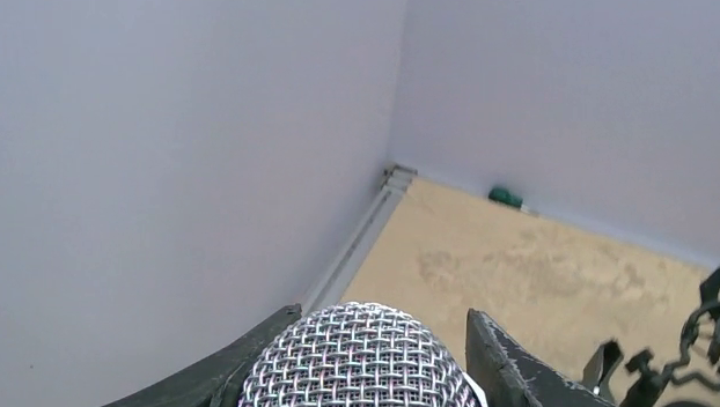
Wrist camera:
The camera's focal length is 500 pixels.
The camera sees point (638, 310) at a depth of 0.682m.
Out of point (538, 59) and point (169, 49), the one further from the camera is point (538, 59).
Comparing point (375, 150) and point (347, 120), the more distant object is point (375, 150).
